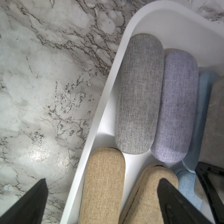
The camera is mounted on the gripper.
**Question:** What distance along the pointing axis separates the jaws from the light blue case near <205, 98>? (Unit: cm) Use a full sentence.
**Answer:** The light blue case near <205, 98> lies ahead of the gripper tips, along the gripper axis, by 11.8 cm.

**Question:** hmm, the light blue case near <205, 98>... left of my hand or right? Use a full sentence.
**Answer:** Relative to my fingers, the light blue case near <205, 98> is on my right.

